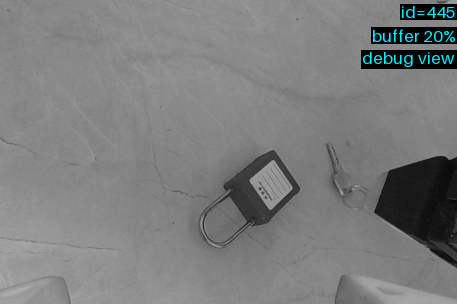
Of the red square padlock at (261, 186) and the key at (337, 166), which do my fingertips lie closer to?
red square padlock
